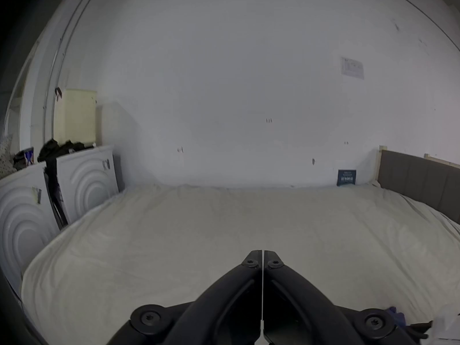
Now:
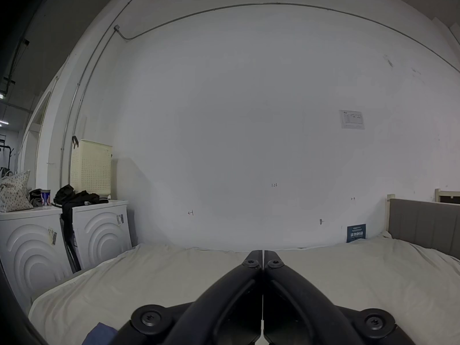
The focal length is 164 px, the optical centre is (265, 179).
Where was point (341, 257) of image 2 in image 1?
[333, 196]
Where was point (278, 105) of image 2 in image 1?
[278, 43]
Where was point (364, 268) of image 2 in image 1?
[357, 207]
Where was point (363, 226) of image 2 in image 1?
[354, 172]
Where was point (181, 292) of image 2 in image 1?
[174, 226]
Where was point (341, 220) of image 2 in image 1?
[333, 162]
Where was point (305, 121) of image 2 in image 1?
[304, 61]
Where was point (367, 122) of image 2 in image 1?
[367, 73]
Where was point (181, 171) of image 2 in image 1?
[171, 106]
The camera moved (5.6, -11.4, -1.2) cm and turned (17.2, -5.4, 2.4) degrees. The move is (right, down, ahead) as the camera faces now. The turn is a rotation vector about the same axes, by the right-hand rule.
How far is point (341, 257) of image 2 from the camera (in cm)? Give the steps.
In image 1: (333, 196)
Lens distortion: too large to triangulate
Depth by eye ≈ 85.2 cm
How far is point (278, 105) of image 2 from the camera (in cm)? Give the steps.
In image 1: (278, 43)
Lens distortion: too large to triangulate
Depth by eye ≈ 118.4 cm
